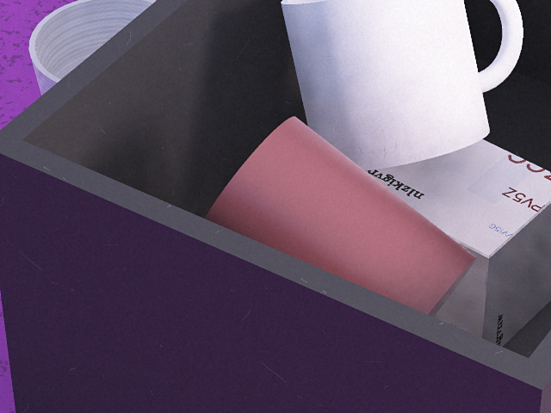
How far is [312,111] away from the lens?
93.0 centimetres

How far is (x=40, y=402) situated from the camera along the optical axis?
92.6 centimetres

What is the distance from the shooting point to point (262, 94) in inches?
39.99

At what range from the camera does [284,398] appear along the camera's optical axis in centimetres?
82.0

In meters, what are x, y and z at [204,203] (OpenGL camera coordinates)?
(-0.035, 0.002, -1.005)

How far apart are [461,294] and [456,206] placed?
41mm

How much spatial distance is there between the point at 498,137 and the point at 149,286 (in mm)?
337

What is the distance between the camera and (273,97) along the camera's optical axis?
102.8 cm

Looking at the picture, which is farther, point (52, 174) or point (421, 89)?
point (421, 89)

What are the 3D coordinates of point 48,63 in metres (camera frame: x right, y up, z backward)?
(-0.118, 0.074, -1.049)

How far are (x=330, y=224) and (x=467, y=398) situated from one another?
0.112m

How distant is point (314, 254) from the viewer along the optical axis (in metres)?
0.833

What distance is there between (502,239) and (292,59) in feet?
0.536

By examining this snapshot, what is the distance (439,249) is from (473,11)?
33.3cm

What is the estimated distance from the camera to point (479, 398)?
0.752m

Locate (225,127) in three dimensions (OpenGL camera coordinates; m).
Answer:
(-0.024, 0.039, -0.995)

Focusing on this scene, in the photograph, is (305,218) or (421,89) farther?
(421,89)

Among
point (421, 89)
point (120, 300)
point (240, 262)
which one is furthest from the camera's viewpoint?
point (421, 89)

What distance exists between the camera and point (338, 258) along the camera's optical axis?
83.1 centimetres

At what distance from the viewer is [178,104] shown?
946mm

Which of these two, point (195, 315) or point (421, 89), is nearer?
point (195, 315)

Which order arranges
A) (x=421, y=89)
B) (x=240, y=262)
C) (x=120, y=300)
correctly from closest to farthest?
(x=240, y=262) → (x=120, y=300) → (x=421, y=89)

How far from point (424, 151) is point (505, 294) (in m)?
0.093
